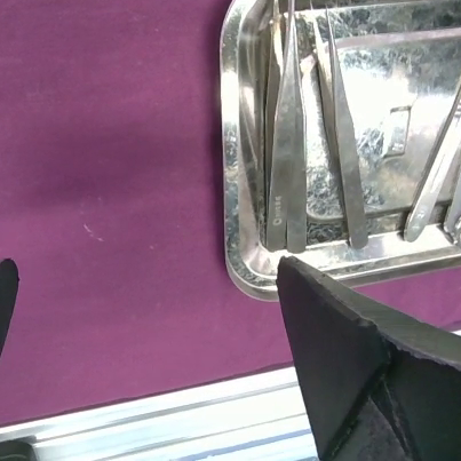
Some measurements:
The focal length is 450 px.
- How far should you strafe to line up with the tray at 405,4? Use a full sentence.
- The lateral move that lines the hand up with the tray at 405,4 is 4.5 in right.
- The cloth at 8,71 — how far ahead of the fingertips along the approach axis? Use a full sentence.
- The forward offset of the cloth from the gripper's fingertips along the gripper's axis is 3.0 in.
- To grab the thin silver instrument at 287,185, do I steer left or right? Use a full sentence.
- From the hand's current position, the thin silver instrument at 287,185 is to the right.
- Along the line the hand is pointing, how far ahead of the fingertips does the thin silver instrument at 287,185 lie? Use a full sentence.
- Ignoring sideways offset, the thin silver instrument at 287,185 is ahead of the fingertips along the gripper's pointing direction by 2.7 in.
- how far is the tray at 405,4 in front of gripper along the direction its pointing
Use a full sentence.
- Only counting the approach direction, the tray at 405,4 is forward of the fingertip plane by 4.4 in.
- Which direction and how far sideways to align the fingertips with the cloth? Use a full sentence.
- The side offset from the fingertips to the cloth works out to 2.3 in left.
